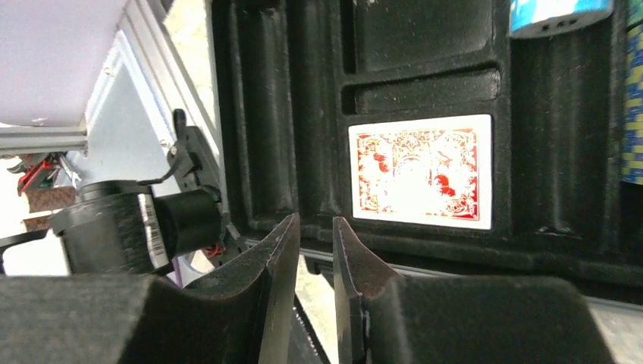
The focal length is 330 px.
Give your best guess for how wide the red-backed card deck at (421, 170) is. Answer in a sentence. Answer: The estimated width of the red-backed card deck at (421, 170) is 90 mm.
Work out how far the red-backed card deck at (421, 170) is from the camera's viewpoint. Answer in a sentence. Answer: Measured from the camera, the red-backed card deck at (421, 170) is 202 mm away.
